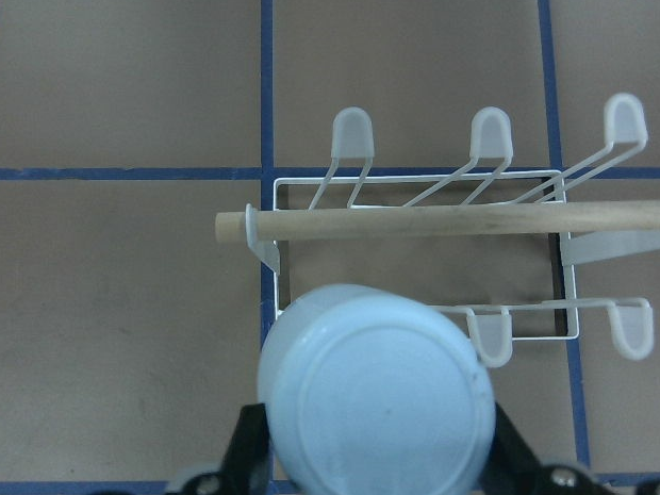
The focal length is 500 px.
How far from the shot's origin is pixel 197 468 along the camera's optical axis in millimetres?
368

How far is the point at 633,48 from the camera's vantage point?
420 mm

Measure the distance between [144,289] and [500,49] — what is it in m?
0.35

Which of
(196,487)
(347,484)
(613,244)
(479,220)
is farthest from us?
(613,244)

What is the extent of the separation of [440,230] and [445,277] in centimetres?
18.1

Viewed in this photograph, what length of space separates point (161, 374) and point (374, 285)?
176mm

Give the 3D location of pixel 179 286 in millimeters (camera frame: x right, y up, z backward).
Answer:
(-117, -31, -386)

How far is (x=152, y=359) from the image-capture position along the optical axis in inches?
14.88

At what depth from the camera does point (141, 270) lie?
0.39 meters

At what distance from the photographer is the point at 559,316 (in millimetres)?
387

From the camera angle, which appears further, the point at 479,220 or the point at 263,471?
the point at 479,220

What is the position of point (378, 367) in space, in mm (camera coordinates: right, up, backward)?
(13, -32, -133)

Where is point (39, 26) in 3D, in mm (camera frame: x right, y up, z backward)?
(-243, 186, -414)

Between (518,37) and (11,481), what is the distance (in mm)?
533

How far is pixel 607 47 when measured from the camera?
419 millimetres

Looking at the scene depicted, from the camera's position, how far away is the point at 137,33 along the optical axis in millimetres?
415

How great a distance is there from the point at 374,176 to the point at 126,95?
214 millimetres

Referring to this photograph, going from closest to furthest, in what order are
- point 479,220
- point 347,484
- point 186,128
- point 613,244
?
point 347,484, point 479,220, point 613,244, point 186,128

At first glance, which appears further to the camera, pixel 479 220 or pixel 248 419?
pixel 479 220

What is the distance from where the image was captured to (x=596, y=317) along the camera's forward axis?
387 mm

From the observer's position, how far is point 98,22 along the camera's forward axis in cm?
41.5

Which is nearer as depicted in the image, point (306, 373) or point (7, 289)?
point (306, 373)

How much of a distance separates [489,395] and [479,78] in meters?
0.34
